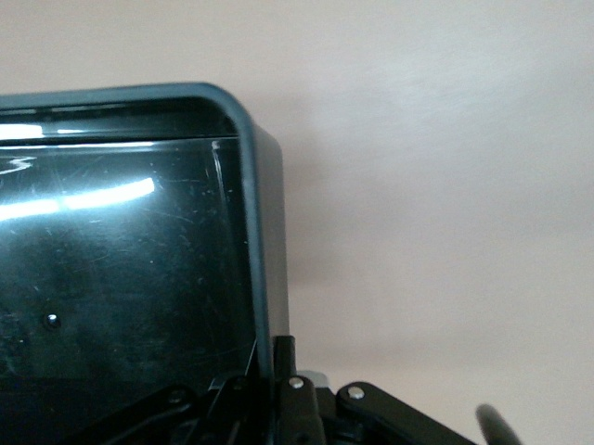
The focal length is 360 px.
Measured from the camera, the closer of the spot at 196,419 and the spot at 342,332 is the spot at 196,419.
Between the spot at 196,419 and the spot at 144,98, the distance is 4.2 in.
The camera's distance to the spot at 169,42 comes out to 12.0 in.
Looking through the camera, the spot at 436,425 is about 3.7 in away.
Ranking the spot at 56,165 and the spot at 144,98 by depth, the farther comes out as the spot at 56,165.
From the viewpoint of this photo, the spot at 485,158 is 11.9 in away.
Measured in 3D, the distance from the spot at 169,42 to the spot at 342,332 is 12.1 in.
